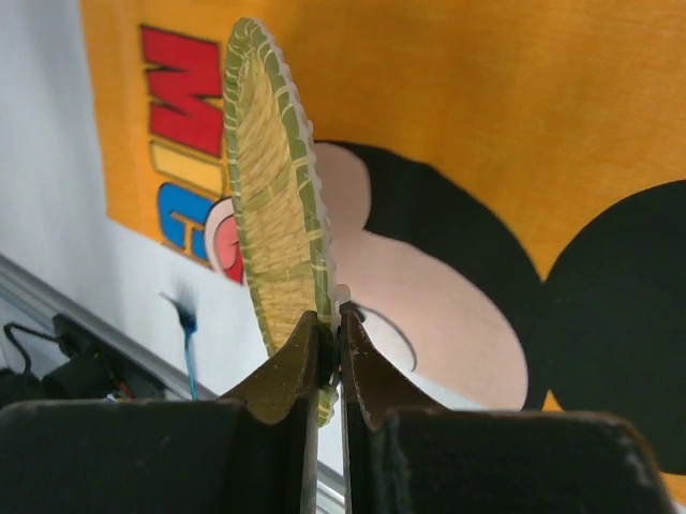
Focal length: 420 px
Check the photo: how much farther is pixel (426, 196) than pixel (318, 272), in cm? 10.4
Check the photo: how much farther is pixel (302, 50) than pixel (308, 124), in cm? 10.0
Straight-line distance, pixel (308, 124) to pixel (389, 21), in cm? 10.9
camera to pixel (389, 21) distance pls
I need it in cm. 20.4
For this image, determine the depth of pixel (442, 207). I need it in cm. 23.2
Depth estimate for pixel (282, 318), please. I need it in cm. 22.2
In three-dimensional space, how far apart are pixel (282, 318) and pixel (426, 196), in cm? 10.3
